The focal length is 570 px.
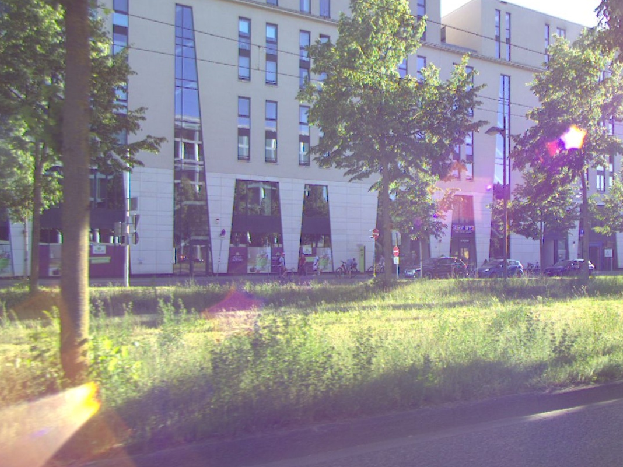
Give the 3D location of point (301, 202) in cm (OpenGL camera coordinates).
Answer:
(-70, 234, -4537)

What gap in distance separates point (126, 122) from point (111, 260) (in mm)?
24959

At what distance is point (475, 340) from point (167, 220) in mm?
36327

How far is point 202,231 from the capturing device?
42369 millimetres

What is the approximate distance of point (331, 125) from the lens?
67.4 ft

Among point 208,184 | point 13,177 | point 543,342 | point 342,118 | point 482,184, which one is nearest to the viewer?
point 543,342

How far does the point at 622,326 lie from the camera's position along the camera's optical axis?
8.29m

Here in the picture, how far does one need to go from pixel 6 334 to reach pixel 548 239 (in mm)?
56179

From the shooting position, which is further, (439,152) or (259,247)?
(259,247)

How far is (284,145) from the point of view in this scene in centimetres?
4475

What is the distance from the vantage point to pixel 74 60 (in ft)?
15.6

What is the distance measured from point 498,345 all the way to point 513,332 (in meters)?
1.45

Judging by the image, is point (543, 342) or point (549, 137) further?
point (549, 137)

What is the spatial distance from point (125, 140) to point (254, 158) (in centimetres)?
2777

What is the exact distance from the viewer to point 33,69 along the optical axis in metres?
4.84

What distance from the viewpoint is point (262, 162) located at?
43.9m

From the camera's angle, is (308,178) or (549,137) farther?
(308,178)

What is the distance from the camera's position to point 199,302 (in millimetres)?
14070

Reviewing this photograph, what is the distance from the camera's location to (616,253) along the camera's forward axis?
6087 cm

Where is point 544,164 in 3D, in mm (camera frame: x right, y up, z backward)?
(10376, 2951, -24601)

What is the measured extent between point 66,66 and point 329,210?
137 ft

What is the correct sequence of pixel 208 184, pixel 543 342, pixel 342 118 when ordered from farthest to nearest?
pixel 208 184, pixel 342 118, pixel 543 342

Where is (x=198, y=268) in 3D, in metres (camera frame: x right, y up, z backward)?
(-7.91, -2.38, -41.94)
